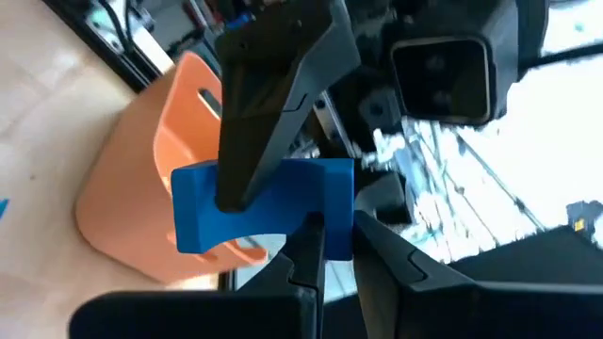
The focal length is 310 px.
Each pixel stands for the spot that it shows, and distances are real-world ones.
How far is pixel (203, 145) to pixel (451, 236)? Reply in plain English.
The 3D distance between pixel (203, 145) and pixel (451, 236) comes to 340.6 cm.
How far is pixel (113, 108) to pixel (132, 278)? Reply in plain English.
The 3D distance between pixel (113, 108) and pixel (132, 278) comes to 22.6 cm.
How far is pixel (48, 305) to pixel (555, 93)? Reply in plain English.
The 3D distance between pixel (48, 305) and pixel (555, 93) comes to 364.4 cm.
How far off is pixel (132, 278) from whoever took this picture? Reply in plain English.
The camera sees pixel (132, 278) at a depth of 31.8 cm.
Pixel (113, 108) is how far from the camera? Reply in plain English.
Seen from the camera, pixel (113, 108) lies at a depth of 40.2 cm.
